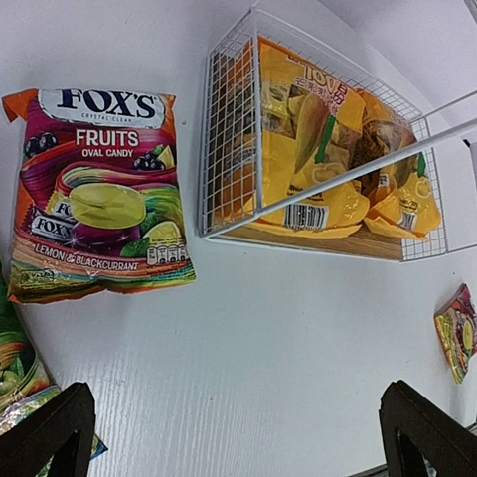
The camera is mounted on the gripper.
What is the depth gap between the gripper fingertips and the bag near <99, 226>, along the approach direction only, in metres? 0.123 metres.
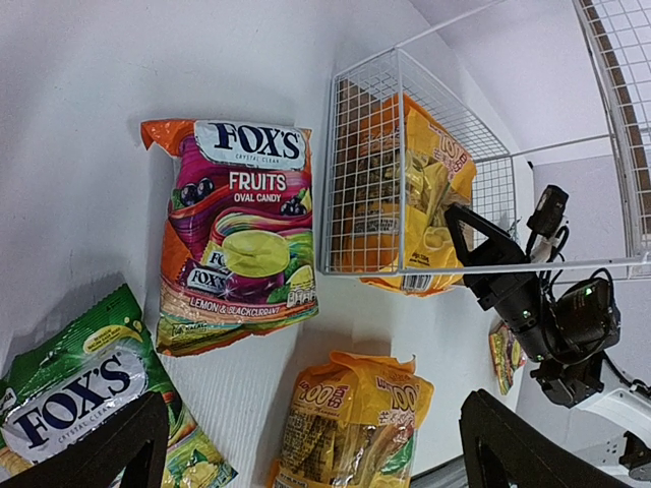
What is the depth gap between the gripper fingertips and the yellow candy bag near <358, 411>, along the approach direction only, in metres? 0.091 metres.
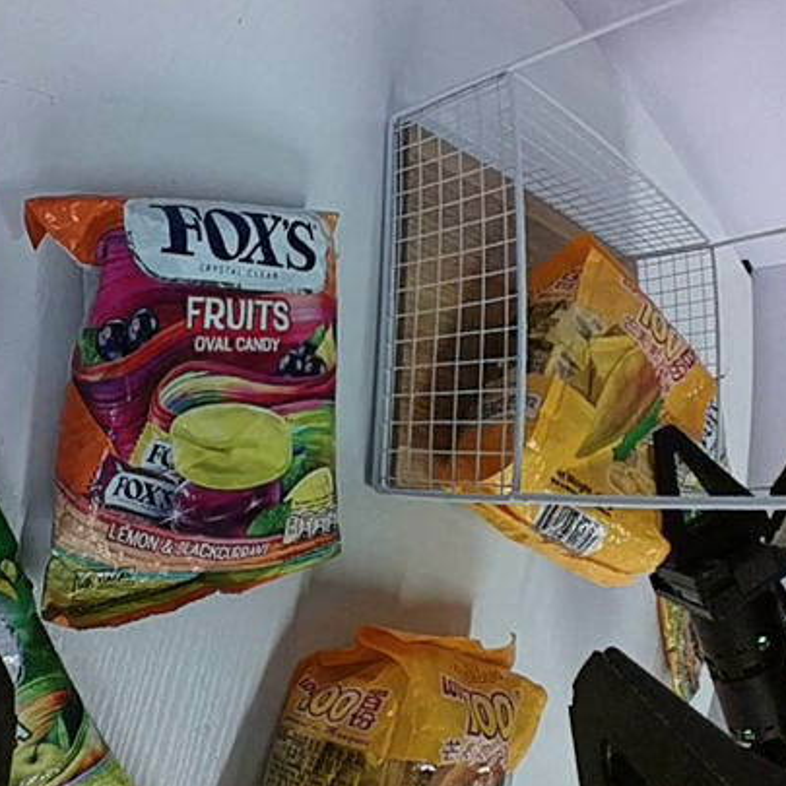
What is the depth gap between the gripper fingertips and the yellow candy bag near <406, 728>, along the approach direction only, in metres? 0.084 metres.
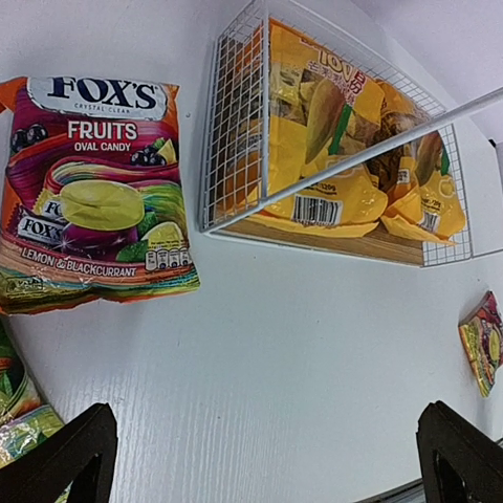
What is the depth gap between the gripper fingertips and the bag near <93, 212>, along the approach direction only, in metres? 0.116 metres.
